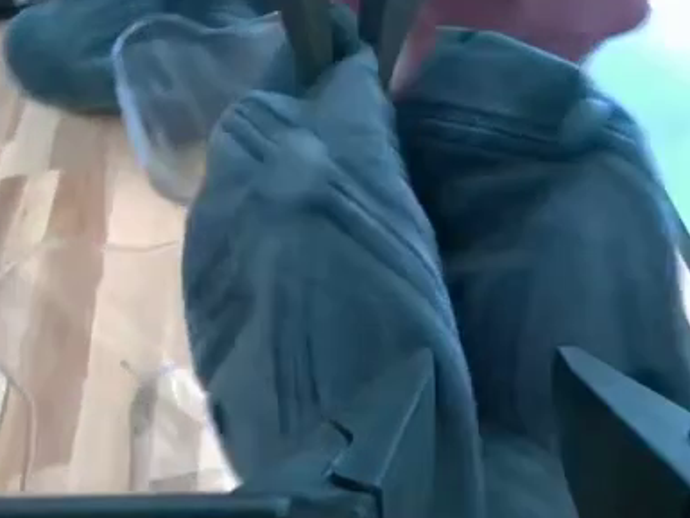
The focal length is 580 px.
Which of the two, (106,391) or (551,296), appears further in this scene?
(106,391)

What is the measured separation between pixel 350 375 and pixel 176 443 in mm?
241

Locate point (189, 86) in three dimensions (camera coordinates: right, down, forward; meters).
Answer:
(-0.100, -0.113, 0.406)

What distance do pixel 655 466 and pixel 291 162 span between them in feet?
0.341

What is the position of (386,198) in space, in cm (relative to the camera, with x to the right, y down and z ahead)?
(1.0, -1.3, 12.9)

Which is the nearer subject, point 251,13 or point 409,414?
point 409,414

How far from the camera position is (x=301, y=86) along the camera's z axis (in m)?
0.179

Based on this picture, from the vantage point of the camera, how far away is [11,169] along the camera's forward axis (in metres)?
0.492

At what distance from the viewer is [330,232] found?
0.129 m

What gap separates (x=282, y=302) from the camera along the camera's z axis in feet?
0.441

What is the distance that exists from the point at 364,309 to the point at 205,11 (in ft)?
1.320

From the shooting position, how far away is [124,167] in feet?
1.555

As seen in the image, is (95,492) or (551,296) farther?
(95,492)

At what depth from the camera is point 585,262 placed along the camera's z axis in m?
0.141

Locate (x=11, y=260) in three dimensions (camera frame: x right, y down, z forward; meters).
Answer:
(-0.221, 0.002, 0.434)

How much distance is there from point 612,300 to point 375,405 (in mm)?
88

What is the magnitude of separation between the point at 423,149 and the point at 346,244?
0.062 metres

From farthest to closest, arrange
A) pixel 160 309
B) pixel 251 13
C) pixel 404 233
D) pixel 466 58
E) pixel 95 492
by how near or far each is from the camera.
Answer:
pixel 251 13
pixel 160 309
pixel 95 492
pixel 466 58
pixel 404 233

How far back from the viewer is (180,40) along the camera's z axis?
40.7cm

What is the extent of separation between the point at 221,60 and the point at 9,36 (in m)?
0.203

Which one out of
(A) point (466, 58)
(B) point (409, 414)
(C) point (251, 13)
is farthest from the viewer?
(C) point (251, 13)

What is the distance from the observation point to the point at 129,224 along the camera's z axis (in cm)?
43.6

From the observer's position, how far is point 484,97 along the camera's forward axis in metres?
0.170
